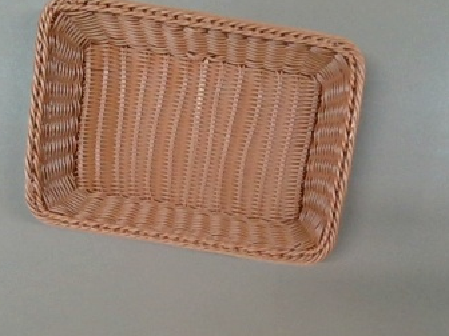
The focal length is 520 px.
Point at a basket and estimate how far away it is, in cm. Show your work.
Pixel: (187, 128)
Endpoints: (31, 103), (350, 156)
Apparent size = sqrt((350 - 31)^2 + (156 - 103)^2) = 323 px
Actual size: about 34.3 cm
Depth = focal length * actual size / apparent size = 520 * 34.3 / 323 = 55.2 cm
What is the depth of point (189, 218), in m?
0.605
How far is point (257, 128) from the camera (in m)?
0.605
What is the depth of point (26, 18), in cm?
58.8
